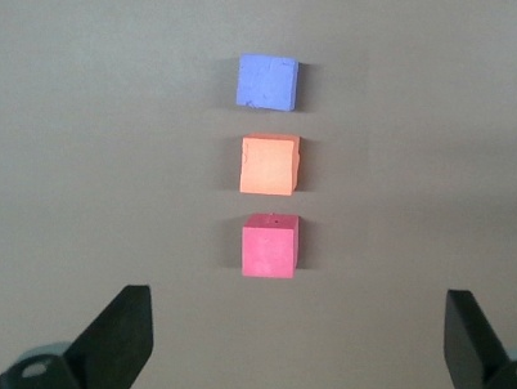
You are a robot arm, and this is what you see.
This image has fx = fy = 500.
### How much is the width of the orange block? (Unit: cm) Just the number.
6

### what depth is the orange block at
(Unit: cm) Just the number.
57

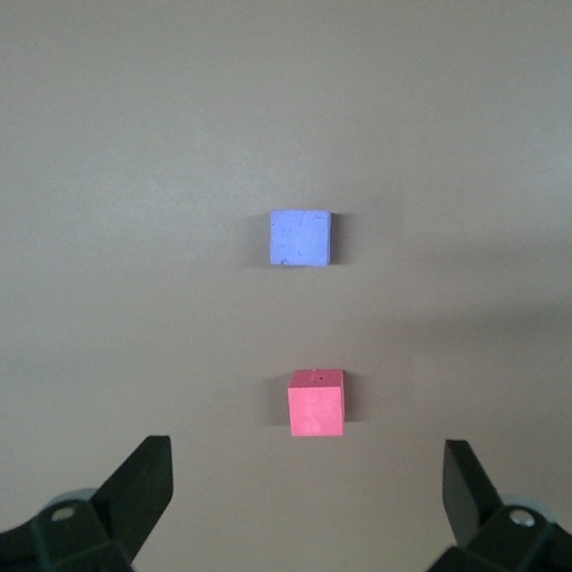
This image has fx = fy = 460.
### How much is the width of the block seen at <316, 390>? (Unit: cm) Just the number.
6

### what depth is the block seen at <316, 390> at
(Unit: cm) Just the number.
52

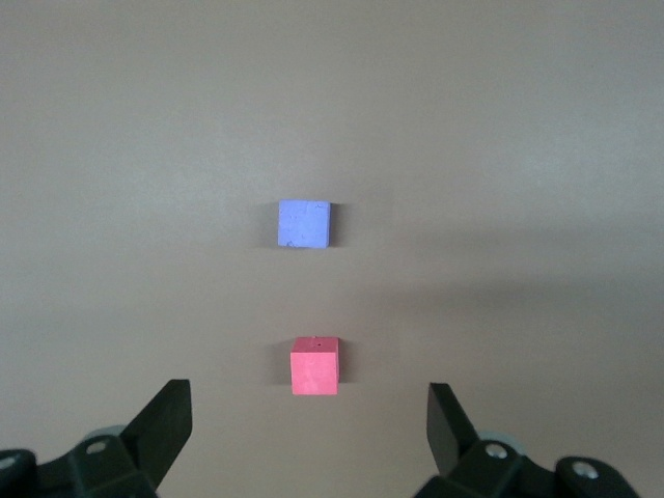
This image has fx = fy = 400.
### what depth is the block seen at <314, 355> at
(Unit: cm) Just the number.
52

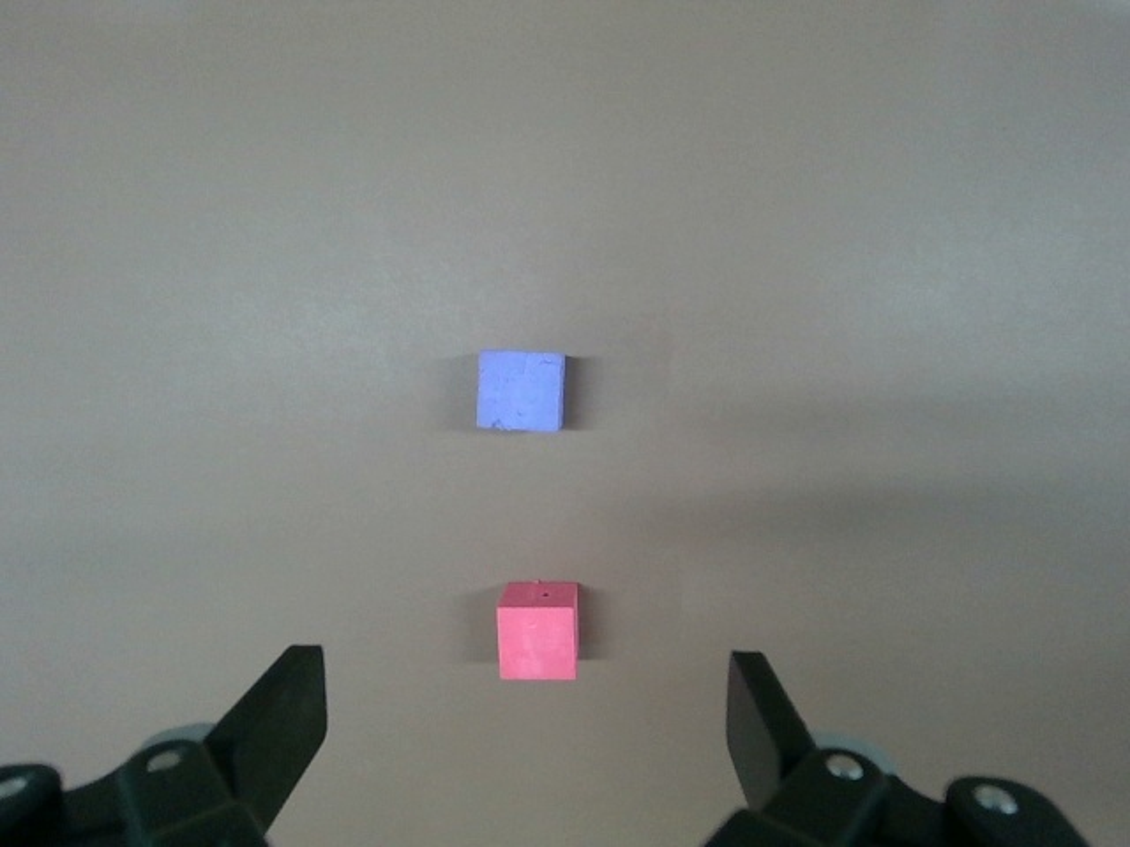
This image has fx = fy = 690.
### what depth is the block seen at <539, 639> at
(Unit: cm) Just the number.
53

